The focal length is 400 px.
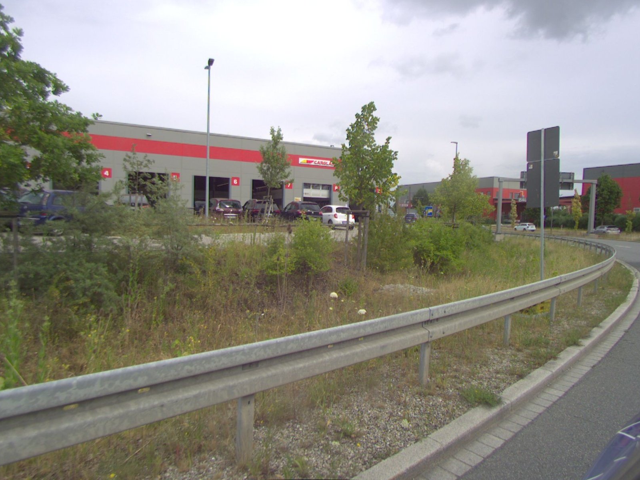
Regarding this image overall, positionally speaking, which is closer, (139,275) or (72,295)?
(72,295)

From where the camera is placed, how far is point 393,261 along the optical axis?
44.9ft

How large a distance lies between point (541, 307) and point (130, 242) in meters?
8.18

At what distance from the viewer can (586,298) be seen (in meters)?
9.03

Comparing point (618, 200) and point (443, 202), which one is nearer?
point (443, 202)

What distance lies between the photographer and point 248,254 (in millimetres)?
11373

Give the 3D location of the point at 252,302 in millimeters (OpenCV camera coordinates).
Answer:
(-1748, 1534, 10170)

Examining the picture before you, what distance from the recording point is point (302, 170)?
3698 centimetres

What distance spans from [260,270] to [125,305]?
385 cm

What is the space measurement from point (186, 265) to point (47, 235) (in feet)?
9.71

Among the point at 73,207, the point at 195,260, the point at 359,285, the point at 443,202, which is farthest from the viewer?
the point at 443,202

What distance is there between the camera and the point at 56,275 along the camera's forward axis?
787 cm

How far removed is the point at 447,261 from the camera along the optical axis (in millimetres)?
18208

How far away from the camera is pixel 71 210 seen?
7.49 m

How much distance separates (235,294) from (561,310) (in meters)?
6.81

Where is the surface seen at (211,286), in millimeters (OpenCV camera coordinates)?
(-2550, 1050, 9257)

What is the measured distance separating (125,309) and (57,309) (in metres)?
1.27

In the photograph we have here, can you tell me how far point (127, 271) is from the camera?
884 centimetres

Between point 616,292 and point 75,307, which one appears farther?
point 616,292

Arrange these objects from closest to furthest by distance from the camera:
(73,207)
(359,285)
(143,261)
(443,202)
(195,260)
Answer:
1. (73,207)
2. (143,261)
3. (195,260)
4. (359,285)
5. (443,202)

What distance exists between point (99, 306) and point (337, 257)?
744cm

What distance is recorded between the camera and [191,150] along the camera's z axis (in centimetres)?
3246

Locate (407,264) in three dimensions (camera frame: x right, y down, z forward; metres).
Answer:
(3.04, 0.81, 13.94)
